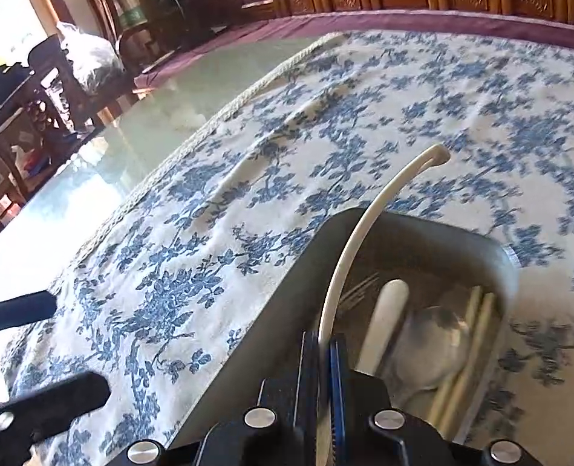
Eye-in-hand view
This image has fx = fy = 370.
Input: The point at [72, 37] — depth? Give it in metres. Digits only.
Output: 1.561
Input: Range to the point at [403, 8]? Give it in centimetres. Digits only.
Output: 110.5
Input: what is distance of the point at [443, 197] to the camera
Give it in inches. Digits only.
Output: 11.4
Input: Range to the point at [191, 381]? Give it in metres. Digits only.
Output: 0.245
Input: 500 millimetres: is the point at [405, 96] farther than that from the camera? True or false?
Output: False
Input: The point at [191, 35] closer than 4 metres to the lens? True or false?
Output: True
